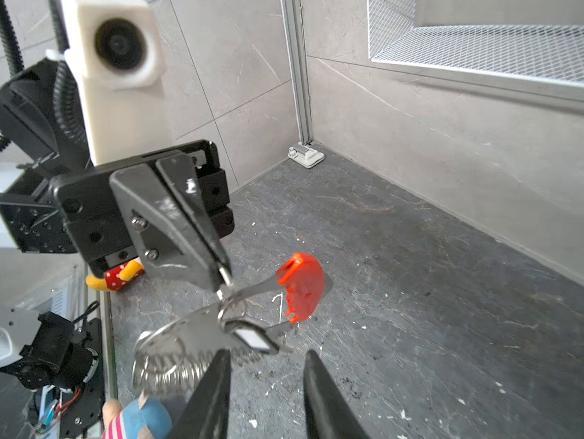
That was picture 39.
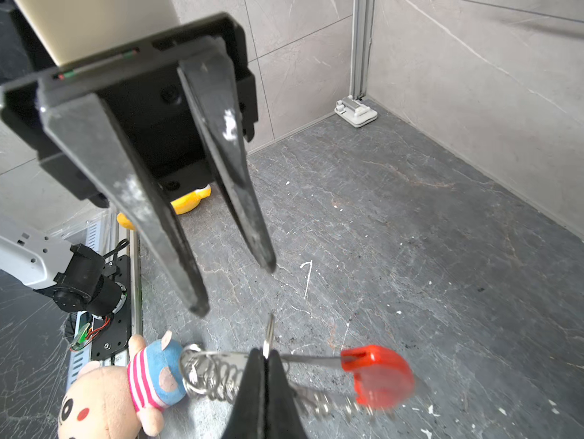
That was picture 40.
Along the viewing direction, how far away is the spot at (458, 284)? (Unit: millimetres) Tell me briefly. Maybe 406 mm.
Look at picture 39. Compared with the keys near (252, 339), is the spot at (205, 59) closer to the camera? No
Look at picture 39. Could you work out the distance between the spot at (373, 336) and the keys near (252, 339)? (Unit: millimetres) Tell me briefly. About 358 mm apart.
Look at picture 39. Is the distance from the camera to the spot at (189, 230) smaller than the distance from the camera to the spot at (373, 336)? Yes
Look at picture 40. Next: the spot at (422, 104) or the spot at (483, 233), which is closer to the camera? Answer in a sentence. The spot at (483, 233) is in front.
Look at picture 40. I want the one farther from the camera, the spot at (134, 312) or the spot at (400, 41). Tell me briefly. Farther: the spot at (400, 41)
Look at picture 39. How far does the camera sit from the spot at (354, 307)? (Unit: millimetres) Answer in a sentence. It's 445 mm away.
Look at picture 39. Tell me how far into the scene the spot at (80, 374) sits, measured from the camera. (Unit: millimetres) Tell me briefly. Close to 397 mm.
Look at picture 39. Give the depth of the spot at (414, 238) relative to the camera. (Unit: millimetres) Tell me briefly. 521 mm, roughly.
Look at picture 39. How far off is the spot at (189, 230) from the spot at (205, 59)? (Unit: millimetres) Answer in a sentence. It's about 629 mm.
